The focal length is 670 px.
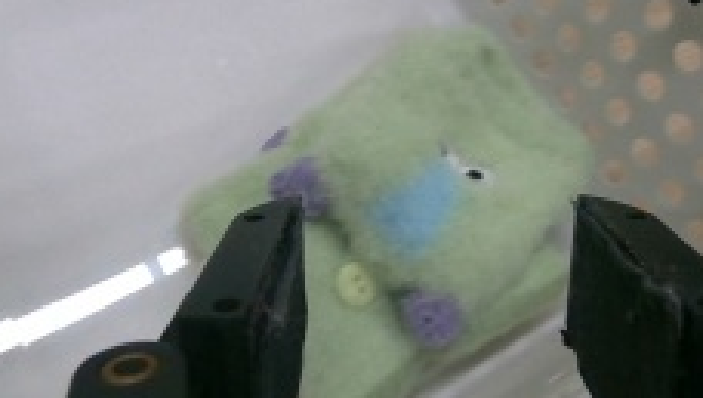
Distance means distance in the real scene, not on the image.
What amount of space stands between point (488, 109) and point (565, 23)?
54mm

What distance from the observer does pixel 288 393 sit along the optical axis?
0.09 m

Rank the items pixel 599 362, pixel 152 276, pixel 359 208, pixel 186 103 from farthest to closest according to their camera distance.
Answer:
pixel 186 103
pixel 152 276
pixel 359 208
pixel 599 362

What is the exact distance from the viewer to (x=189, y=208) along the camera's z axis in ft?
0.64

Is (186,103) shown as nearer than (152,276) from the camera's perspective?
No

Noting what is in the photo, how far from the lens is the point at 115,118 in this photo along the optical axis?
0.21m

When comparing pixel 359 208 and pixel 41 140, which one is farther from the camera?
pixel 41 140

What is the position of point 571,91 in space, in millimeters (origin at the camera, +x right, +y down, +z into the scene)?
(76, -37, 226)

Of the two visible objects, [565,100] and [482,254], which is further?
[565,100]

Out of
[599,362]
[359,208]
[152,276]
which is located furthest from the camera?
[152,276]

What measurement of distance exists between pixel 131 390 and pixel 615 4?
0.604 ft

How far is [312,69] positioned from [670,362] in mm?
181

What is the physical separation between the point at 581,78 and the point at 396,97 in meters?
0.08

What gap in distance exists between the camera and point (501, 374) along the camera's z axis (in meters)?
0.20

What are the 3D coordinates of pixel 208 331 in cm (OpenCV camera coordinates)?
(-1.5, 1.4, 7.4)

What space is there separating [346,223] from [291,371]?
78mm

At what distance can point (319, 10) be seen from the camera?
0.789ft

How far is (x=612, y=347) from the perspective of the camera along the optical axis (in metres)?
0.08

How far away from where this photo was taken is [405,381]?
171mm

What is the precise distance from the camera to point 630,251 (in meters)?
0.08

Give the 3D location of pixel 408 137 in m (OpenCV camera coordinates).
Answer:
(0.015, -0.016, 0.171)

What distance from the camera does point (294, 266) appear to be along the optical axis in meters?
0.10

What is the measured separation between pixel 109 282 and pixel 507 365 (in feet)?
0.39
